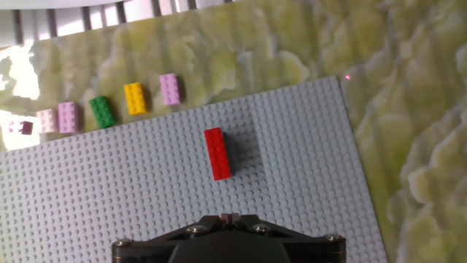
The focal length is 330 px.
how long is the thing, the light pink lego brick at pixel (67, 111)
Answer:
It comes to about 3.1 centimetres.
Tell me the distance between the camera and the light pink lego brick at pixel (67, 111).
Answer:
Around 34.4 centimetres.
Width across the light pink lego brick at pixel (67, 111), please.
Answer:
Maybe 1.9 centimetres.
